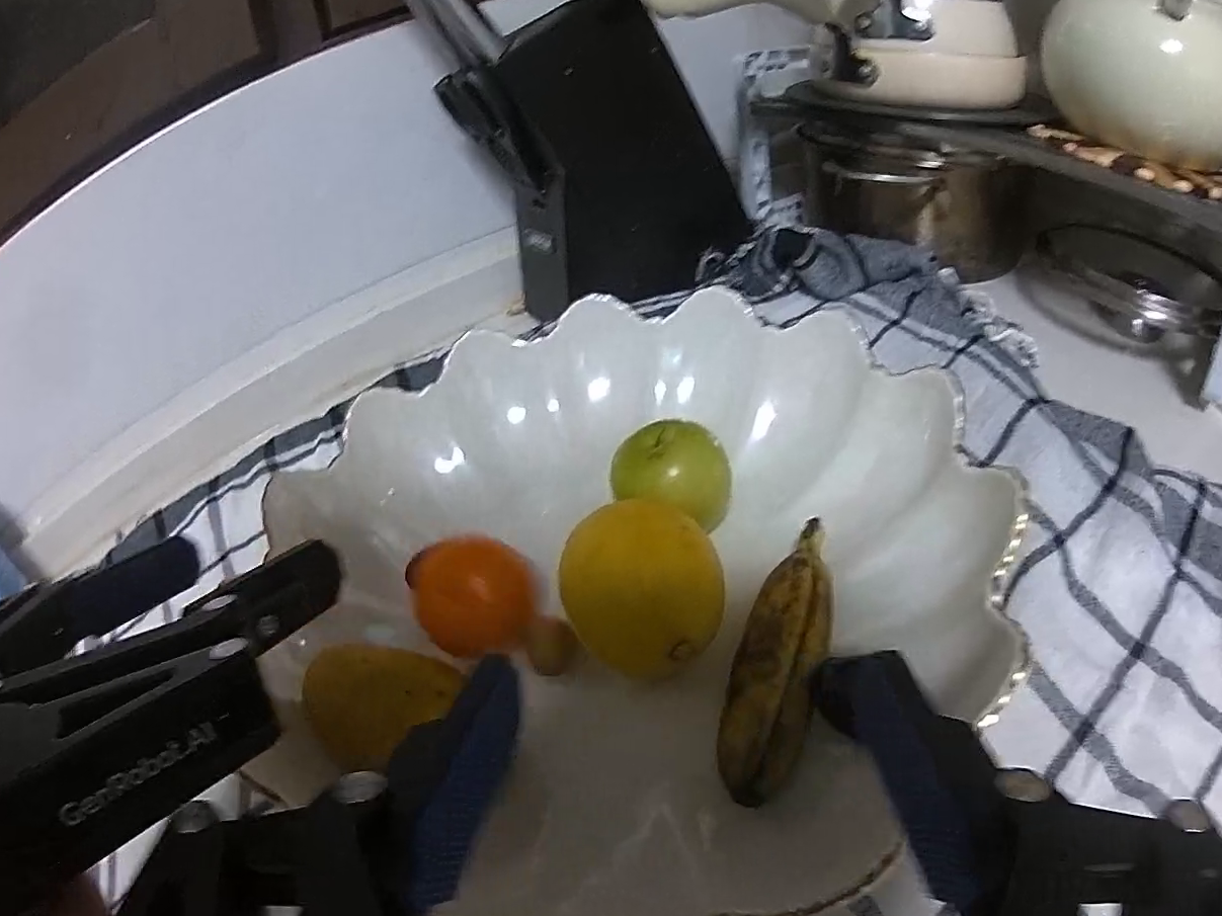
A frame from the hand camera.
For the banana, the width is 0.026 metres.
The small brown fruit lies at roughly 0.221 metres from the camera.
